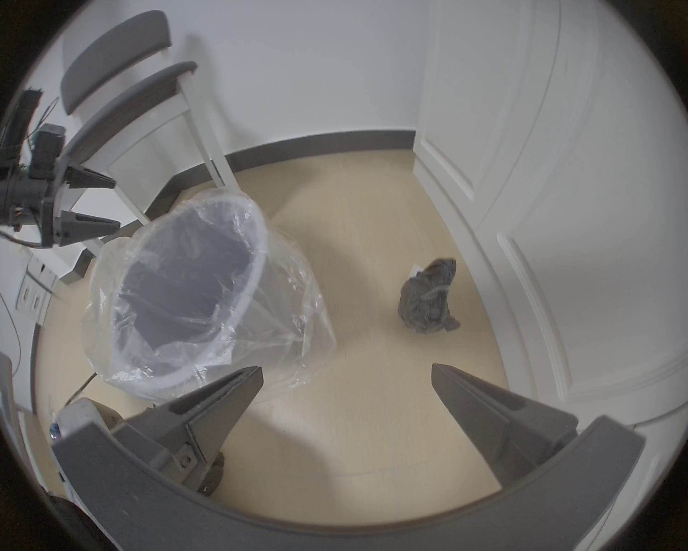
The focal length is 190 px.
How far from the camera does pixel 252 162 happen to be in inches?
26.81

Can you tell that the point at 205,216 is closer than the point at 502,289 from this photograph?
Yes

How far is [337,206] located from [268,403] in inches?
20.48

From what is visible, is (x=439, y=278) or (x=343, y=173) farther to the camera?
(x=343, y=173)

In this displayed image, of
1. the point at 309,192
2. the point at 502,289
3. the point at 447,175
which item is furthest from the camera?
the point at 309,192

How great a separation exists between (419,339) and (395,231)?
0.278 metres

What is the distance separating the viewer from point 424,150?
47.6 centimetres

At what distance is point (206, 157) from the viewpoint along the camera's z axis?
1.666 feet

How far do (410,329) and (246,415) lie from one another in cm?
35.8

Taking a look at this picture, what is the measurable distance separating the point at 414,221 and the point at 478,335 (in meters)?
0.334

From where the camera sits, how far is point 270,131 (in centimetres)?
59.1

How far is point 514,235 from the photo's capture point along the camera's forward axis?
9.59 inches

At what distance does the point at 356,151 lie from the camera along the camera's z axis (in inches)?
28.30

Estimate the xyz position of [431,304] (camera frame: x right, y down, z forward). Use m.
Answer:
(0.114, 0.035, 0.229)

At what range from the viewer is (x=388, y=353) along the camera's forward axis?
1.076 ft

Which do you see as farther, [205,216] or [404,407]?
[404,407]

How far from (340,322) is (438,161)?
485 millimetres

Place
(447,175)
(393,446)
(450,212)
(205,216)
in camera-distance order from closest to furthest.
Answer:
(205,216)
(393,446)
(447,175)
(450,212)

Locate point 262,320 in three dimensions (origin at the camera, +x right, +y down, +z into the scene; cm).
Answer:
(-6.8, 3.6, 14.4)

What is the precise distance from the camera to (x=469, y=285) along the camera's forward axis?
38.9 cm

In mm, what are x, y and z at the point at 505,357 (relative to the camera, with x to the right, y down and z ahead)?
(329, 163, 285)

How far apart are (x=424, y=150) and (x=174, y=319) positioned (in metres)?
0.715

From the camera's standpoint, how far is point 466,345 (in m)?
0.323
